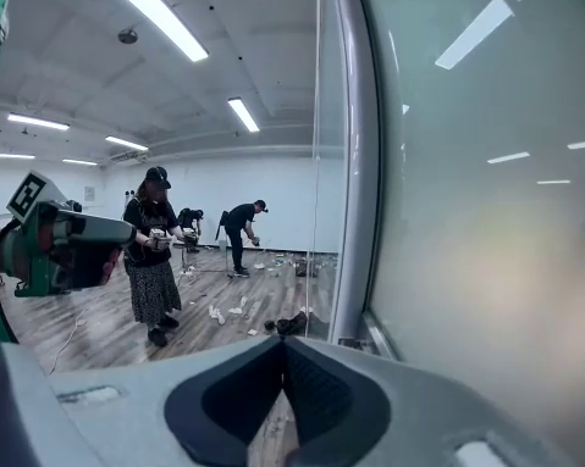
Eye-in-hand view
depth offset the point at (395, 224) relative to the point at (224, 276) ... -2.86 metres
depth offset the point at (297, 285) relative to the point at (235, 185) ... -1.74 metres
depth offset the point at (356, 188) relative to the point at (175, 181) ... -4.35 metres
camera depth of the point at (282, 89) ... 3.15 metres
